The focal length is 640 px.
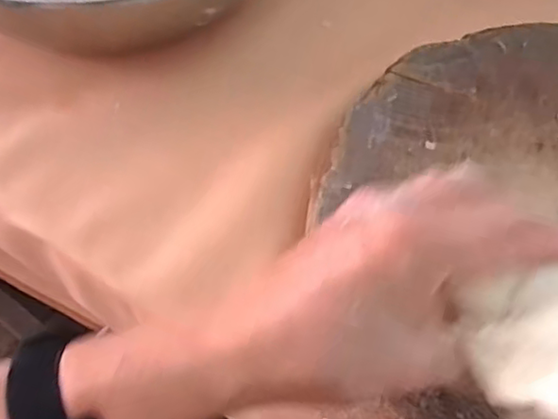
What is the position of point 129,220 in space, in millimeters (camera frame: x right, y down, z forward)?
(-96, 6, 408)

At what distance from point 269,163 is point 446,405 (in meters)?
0.19

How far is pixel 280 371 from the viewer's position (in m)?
0.22

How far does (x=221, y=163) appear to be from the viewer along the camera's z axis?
0.43 m

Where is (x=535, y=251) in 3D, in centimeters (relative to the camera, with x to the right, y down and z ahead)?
(8.7, 1.4, 22.6)

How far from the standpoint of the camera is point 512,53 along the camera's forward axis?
0.45 metres

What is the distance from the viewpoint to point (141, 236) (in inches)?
15.85

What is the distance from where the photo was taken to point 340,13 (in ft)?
1.67

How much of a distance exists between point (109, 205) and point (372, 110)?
181 millimetres

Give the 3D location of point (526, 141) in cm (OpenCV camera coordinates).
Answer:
(15.3, -4.4, 40.7)

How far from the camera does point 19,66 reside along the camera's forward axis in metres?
0.47

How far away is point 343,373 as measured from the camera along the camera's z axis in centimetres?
22.1

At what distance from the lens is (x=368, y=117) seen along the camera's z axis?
410mm

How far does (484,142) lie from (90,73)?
0.924 ft

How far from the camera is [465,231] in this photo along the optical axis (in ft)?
0.71
